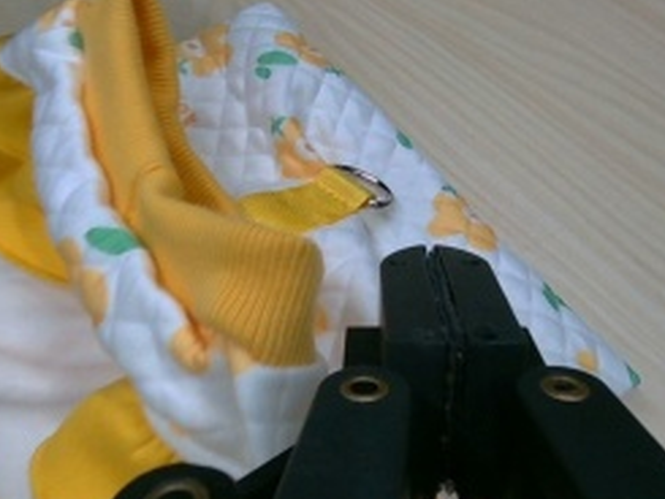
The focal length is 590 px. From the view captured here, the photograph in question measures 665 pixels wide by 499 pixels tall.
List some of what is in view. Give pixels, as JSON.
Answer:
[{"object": "D-ring", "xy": [375, 185]}]

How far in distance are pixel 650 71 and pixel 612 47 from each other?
2.2 cm

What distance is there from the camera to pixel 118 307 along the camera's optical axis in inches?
3.93

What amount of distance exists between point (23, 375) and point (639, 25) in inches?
11.88

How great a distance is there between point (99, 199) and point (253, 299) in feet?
0.149

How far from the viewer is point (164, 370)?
0.319 feet

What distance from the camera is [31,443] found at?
0.184 meters

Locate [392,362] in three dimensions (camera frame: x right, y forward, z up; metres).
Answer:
(0.008, 0.075, -0.014)

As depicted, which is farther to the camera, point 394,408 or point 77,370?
point 77,370

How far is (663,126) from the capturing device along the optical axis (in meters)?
0.241

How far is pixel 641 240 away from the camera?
210 millimetres

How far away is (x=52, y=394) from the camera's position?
19.2cm

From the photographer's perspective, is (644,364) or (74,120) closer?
(74,120)

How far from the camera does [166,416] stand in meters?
0.098

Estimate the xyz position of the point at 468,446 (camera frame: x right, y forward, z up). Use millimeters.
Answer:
(18, 75, -25)

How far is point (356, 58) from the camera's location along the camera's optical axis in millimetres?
273

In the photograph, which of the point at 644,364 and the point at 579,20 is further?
the point at 579,20

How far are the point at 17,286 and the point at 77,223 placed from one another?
120mm
